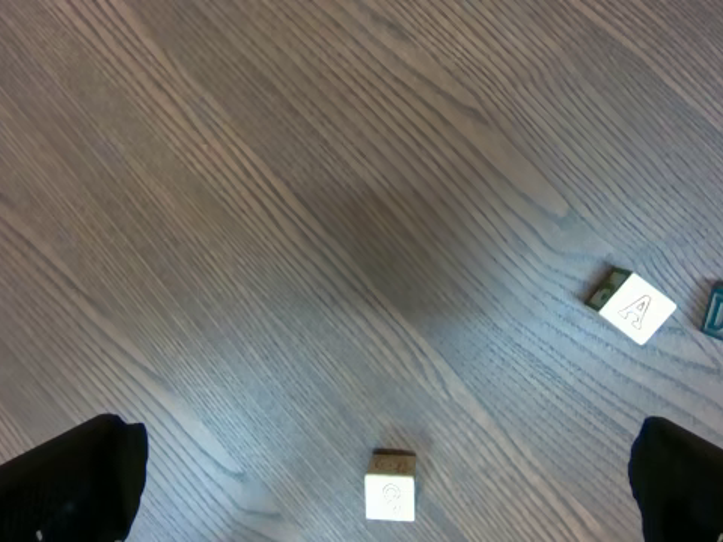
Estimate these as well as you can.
depth at point (166, 285) (metres): 0.35
point (392, 136) depth (metres): 0.31
point (192, 344) depth value (metres): 0.35
true distance point (448, 429) to point (353, 213) (metres): 0.16
range point (398, 389) to point (192, 344) (metres): 0.15
estimated depth of point (589, 390) (metres): 0.31
point (353, 213) camera distance (metres): 0.32
